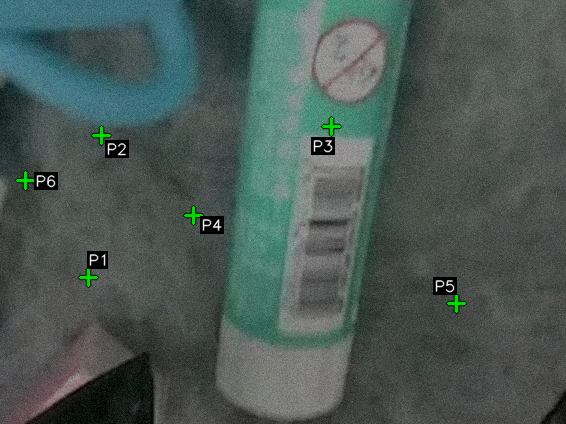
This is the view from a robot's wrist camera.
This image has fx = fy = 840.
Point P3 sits twelve centimetres from the camera.
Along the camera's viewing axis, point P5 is fourteen centimetres out.
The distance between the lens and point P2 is thirteen centimetres.
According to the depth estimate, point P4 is fourteen centimetres from the camera.
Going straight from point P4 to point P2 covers two centimetres.
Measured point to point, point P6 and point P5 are seven centimetres apart.
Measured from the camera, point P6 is thirteen centimetres away.
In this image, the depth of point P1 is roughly fourteen centimetres.
